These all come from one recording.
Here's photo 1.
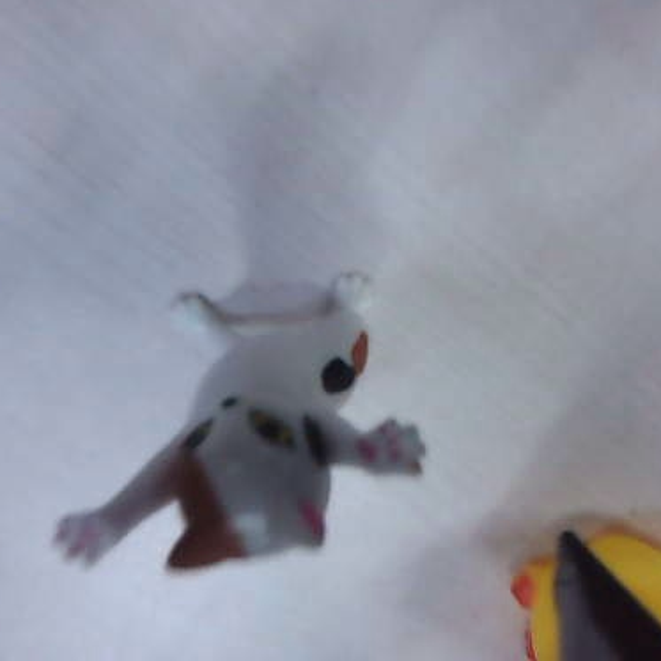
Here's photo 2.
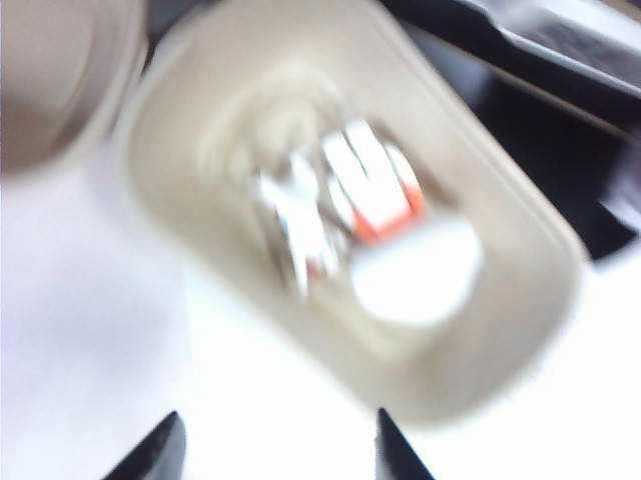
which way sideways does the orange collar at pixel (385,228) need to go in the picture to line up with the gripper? Left
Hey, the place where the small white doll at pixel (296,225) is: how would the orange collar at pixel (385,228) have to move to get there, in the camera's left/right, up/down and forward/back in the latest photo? Left 4 cm, up 0 cm, back 0 cm
